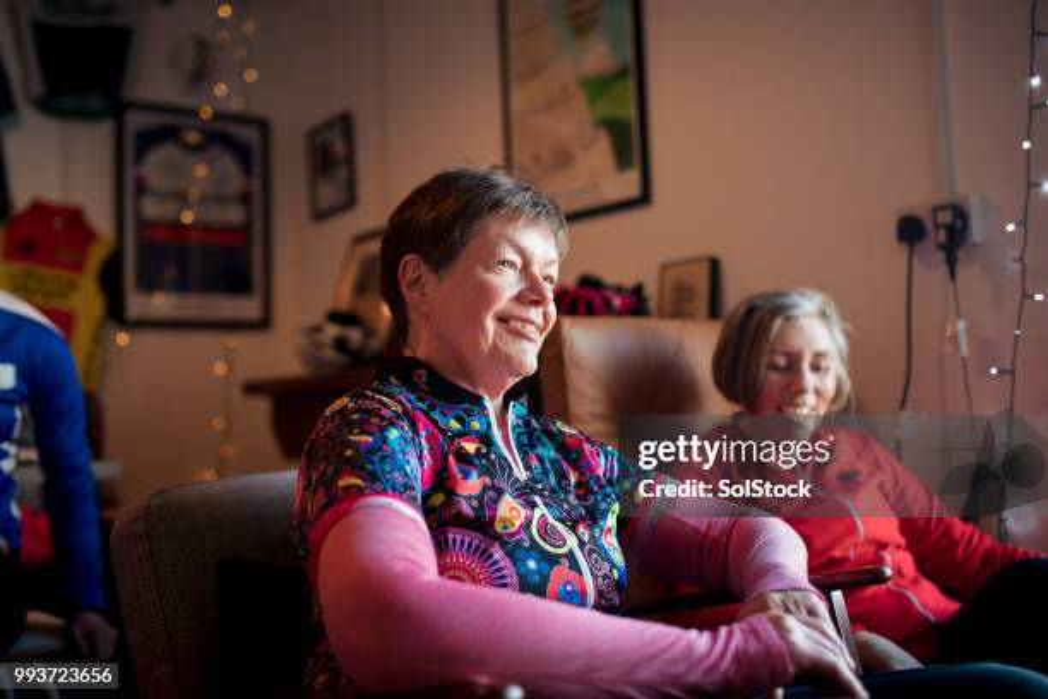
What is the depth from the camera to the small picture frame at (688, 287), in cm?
256.1
